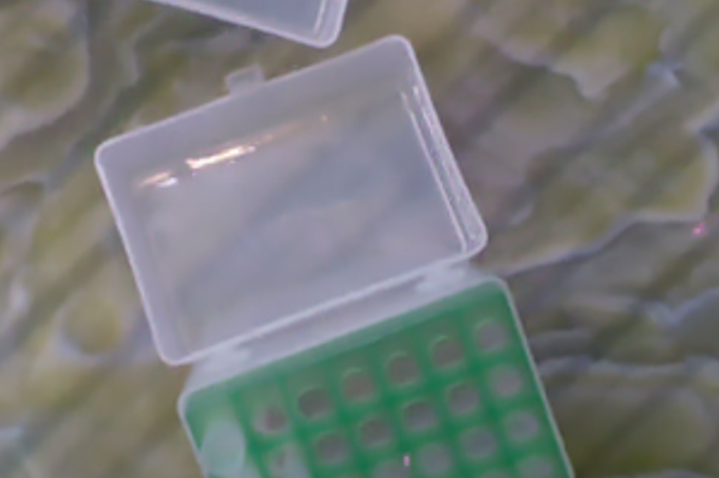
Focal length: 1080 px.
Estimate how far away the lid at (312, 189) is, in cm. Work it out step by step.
True span ≈ 15.5 cm
Opposite edges: (130, 260), (445, 139)
Span in pixels = sqrt((445 - 130)^2 + (260 - 139)^2) = 337 px
Distance = focal length * true span / span in pixels = 1080 * 15.5 / 337 = 49.7 cm
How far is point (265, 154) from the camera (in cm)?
50.6
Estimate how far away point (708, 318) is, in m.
0.53
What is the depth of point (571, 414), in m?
0.54
